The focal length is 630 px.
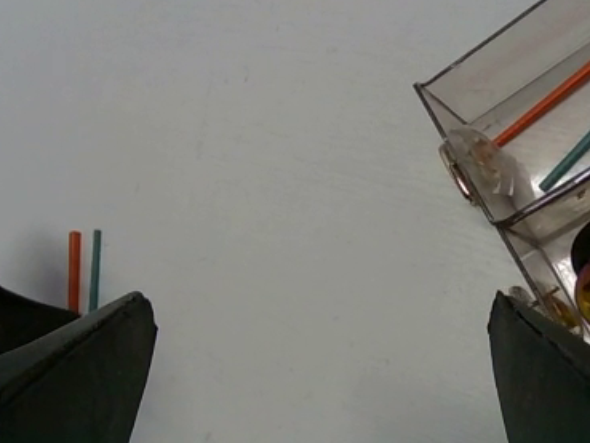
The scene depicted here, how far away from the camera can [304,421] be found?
37.0cm

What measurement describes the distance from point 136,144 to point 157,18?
102 millimetres

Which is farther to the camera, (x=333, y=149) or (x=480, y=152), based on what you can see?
(x=333, y=149)

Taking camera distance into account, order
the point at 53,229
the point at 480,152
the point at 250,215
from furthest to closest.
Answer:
the point at 53,229
the point at 250,215
the point at 480,152

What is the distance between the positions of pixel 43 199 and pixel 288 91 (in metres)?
0.256

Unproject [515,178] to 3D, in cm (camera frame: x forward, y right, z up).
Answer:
(31.0, 11.2, 2.2)

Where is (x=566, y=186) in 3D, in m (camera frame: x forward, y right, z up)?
(0.254, 0.114, 0.015)

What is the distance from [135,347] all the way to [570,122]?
25.8 centimetres

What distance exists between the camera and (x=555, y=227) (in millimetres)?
303

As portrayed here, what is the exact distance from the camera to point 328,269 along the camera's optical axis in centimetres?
37.8

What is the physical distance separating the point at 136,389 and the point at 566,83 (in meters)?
0.266

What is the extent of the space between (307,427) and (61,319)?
0.702 feet

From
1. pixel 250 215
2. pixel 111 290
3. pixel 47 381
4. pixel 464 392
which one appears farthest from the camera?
pixel 111 290

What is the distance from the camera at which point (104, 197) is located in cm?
50.5

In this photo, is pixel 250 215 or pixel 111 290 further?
pixel 111 290

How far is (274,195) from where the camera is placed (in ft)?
1.346

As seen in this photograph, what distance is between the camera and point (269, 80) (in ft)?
1.407

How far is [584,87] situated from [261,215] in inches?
8.23

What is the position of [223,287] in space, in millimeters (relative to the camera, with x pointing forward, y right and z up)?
(423, -47, -44)

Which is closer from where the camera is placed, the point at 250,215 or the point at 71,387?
the point at 71,387

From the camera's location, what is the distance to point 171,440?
42.7 centimetres

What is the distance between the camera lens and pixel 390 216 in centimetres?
36.0

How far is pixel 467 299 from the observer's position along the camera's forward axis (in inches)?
12.84
